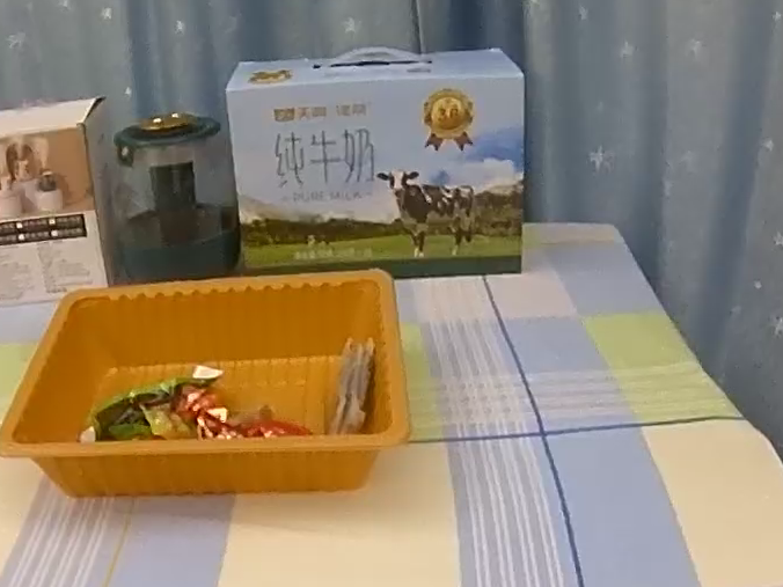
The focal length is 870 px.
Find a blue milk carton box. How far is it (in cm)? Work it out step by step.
Pixel: (366, 159)
Edges: (234, 162), (524, 162)
Span in pixels = 524 - 234 = 290 px
Real span ~ 27.3 cm
Distance = focal length * real span / span in pixels = 870 * 27.3 / 290 = 81.9 cm
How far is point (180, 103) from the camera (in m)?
1.081
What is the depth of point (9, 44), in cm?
112.1
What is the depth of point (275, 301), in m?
0.697
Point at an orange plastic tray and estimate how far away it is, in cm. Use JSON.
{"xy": [276, 336], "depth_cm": 71.0}
